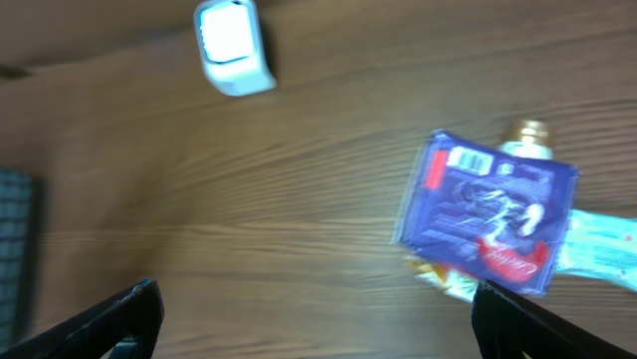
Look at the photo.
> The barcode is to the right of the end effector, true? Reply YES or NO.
YES
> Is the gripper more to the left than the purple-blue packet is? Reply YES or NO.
YES
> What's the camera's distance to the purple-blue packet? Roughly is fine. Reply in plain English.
Somewhere near 29 centimetres.
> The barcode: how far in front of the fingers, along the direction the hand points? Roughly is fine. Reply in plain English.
21 centimetres in the pointing direction.
